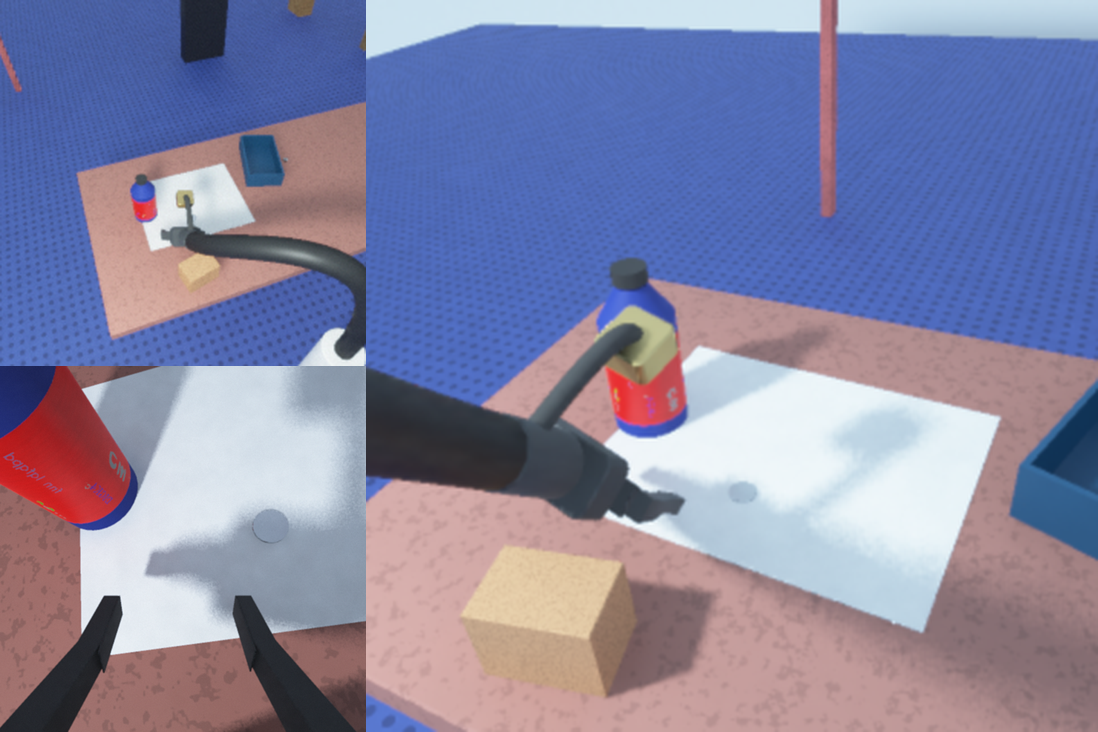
Input: Give me the range from the camera to the coin at 270,526.
Output: 14.6 centimeters
Input: What's the spatial distance between the coin at 270,526 and the bottle at 37,440?
Output: 13.3 centimeters
Input: I need to know: is the point at 307,376 nearer the camera than the bottle at 37,440 is?
Output: No
Input: Please compare the point at 19,571 and the point at 124,385 and say which is nearer to the camera.
Output: The point at 19,571
